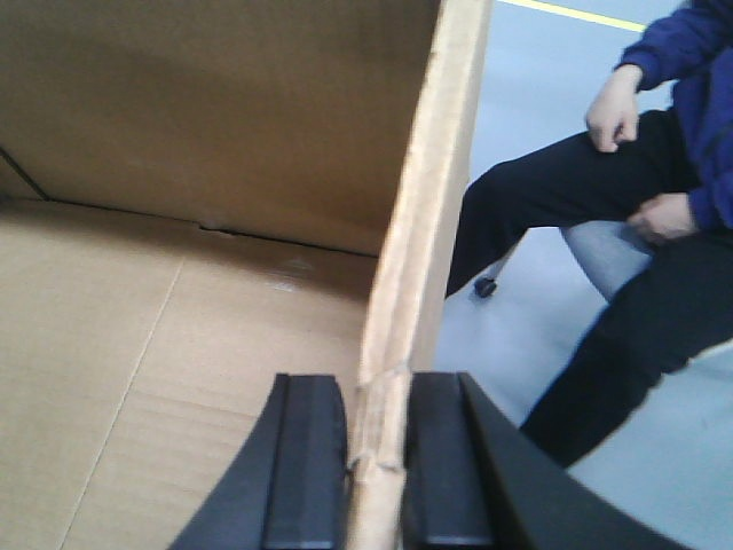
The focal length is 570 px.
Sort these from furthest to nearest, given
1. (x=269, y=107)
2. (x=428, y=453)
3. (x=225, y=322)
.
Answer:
1. (x=225, y=322)
2. (x=269, y=107)
3. (x=428, y=453)

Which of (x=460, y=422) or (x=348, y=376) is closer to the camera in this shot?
(x=460, y=422)

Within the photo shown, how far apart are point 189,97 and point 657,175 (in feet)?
2.721

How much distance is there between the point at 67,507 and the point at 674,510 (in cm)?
105.5

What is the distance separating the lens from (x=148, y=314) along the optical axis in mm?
334

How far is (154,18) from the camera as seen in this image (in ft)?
0.748

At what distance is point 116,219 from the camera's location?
1.184ft

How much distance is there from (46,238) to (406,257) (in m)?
0.324

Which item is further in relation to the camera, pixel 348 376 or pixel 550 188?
pixel 550 188

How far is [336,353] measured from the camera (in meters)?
0.319

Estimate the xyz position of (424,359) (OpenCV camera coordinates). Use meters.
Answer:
(0.014, 0.024, 0.131)

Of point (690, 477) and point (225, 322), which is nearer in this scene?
point (225, 322)

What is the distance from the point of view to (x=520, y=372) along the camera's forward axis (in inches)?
42.86

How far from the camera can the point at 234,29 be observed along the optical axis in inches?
8.83

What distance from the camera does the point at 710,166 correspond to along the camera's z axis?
0.837 metres

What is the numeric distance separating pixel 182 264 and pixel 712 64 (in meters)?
0.876

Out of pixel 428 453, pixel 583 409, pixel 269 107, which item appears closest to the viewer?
pixel 428 453

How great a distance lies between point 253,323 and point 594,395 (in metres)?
0.681

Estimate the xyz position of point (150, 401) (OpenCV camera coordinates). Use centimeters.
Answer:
(-11.6, 7.8, 30.8)

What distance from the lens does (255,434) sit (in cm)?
9.3

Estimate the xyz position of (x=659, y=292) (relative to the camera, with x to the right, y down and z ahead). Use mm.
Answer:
(422, 51, 818)

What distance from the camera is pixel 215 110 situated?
0.904 feet

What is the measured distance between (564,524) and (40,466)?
30.4 centimetres
